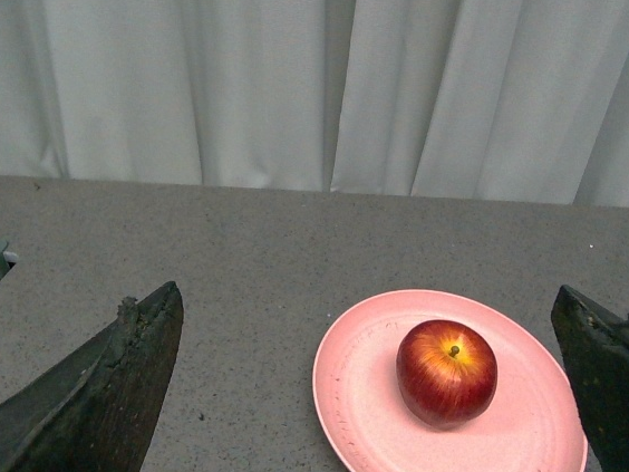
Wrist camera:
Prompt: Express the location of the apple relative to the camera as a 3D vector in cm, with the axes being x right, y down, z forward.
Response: 9.5, 11.1, 34.0

